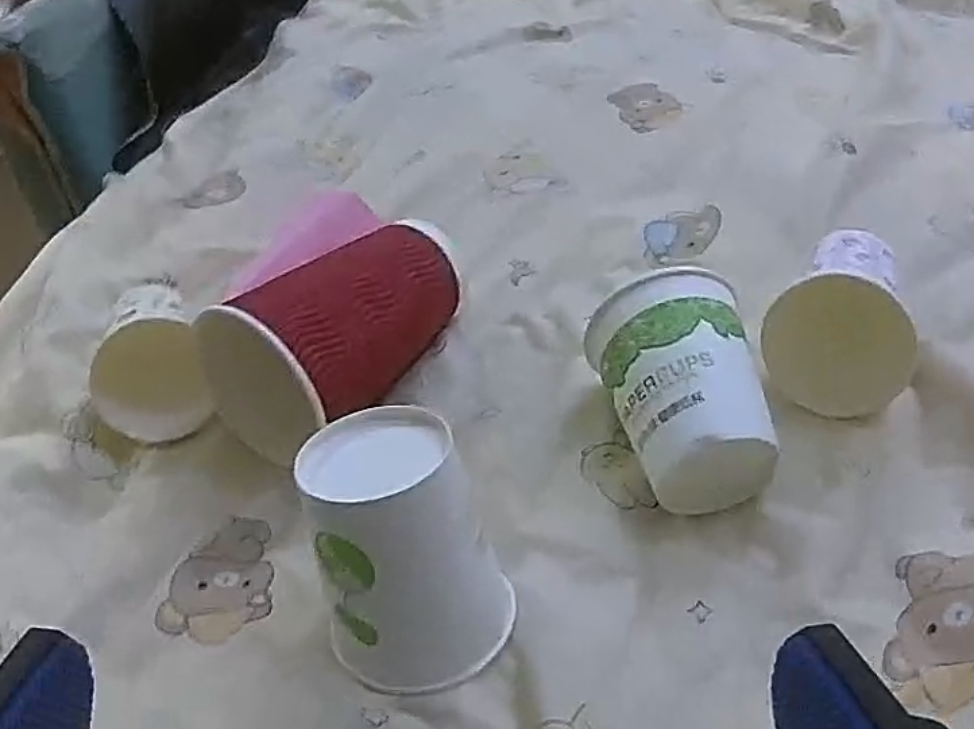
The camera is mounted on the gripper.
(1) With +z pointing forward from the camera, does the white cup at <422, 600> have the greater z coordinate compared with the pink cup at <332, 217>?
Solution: no
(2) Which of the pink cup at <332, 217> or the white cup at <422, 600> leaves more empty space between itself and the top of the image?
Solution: the white cup
